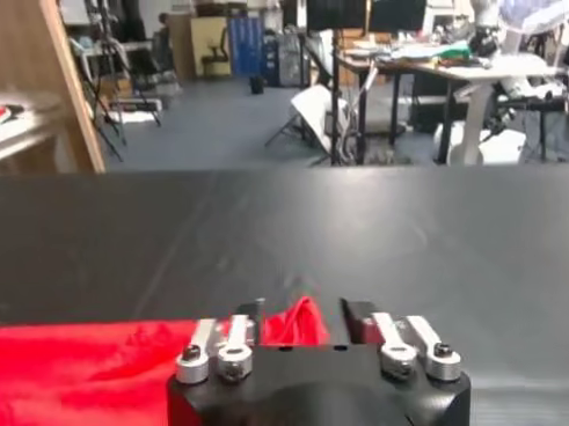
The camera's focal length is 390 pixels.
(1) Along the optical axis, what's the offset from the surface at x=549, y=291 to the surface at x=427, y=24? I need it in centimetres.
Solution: 411.0 centimetres
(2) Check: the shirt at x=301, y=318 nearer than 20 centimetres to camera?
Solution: Nope
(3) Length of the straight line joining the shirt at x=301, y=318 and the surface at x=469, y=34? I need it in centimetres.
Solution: 286.8 centimetres
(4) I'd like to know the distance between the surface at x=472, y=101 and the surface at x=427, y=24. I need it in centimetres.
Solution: 356.3 centimetres
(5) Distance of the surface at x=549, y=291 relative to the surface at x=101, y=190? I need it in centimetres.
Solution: 49.1 centimetres
